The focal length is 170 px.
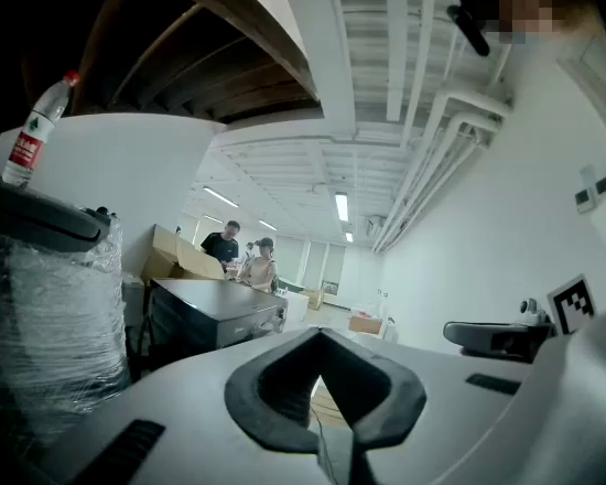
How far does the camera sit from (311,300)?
205.42 inches

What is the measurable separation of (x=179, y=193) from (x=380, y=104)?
2103 mm

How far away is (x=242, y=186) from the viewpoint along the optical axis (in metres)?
3.74

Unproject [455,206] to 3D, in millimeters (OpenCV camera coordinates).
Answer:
(1603, -402, 1346)

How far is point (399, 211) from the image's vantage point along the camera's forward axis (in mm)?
2521

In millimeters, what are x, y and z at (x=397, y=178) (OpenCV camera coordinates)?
(1326, -936, 2082)

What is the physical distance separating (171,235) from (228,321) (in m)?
1.41

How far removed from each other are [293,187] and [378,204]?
1.72 metres

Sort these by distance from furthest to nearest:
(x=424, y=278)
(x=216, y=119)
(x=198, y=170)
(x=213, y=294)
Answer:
(x=198, y=170) → (x=424, y=278) → (x=216, y=119) → (x=213, y=294)

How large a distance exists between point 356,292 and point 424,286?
3946 millimetres

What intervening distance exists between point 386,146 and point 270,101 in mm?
1082

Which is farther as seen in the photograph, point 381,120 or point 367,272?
point 367,272

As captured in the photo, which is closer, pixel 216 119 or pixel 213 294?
pixel 213 294

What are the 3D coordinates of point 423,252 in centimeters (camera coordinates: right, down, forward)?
(176.4, 14.1, 208.4)

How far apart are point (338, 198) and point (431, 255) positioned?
1.56m

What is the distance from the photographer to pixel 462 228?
46.46 inches

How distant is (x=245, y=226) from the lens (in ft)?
20.60

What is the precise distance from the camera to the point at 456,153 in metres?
1.15

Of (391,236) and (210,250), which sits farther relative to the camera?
(391,236)

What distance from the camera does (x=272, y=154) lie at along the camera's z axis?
7.759ft

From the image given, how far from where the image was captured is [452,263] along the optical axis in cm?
126.5

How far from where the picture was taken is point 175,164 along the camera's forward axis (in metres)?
1.37

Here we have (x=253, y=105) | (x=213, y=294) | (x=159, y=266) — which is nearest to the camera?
(x=213, y=294)
